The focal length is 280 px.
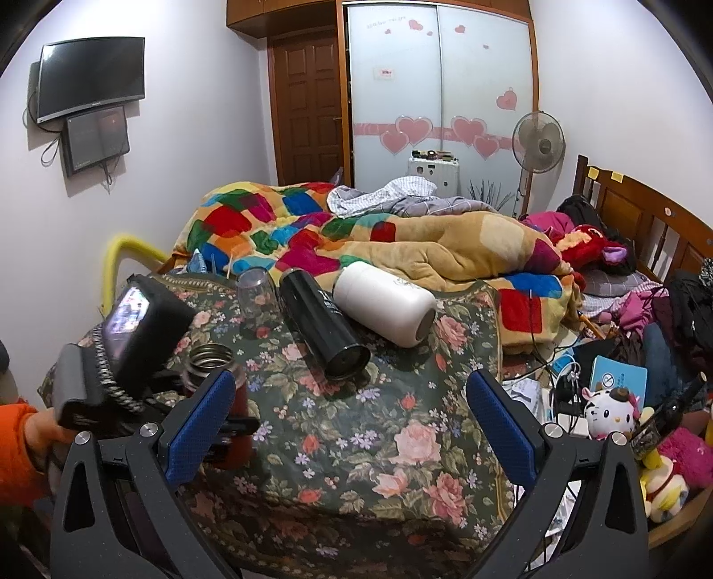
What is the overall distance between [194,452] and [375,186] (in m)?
2.33

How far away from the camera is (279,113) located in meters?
2.44

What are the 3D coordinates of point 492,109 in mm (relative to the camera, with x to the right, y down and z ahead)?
(1130, -1447, 1571)

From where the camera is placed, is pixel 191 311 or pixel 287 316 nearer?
pixel 191 311

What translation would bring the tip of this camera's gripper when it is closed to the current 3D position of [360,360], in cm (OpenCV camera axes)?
(1.5, 4.7, 21.7)

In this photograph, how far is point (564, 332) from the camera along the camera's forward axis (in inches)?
25.04

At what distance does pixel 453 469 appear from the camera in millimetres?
242

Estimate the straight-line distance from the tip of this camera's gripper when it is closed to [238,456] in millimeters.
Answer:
191

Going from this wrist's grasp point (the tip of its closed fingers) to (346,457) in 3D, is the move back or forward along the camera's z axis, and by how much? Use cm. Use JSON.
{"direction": "forward", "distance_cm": 13.4}

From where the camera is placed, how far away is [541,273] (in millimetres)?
635

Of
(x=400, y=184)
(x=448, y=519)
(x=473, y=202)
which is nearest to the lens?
(x=448, y=519)

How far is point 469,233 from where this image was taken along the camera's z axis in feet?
2.19

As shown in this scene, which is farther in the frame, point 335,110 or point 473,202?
point 335,110

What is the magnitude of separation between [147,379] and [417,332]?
303mm

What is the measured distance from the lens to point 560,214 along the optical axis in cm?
103.5

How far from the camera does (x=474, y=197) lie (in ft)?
6.57

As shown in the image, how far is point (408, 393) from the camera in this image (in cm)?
32.4

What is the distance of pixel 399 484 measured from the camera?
0.23 metres

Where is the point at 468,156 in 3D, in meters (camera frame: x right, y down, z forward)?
(0.960, -1.099, 1.847)

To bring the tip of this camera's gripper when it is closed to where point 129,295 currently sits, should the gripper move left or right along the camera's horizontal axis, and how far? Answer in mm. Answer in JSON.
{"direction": "left", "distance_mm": 159}

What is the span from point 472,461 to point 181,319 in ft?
1.03

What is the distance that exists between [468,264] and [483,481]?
0.54 m

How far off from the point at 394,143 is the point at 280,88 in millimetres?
1500

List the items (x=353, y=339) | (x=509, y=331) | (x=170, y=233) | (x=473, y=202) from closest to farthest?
(x=353, y=339) → (x=509, y=331) → (x=473, y=202) → (x=170, y=233)

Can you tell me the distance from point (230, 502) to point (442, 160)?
2.04 meters

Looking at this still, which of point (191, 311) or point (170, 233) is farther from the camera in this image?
point (170, 233)

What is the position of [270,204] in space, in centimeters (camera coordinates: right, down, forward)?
(-31.3, -36.6, 104.7)
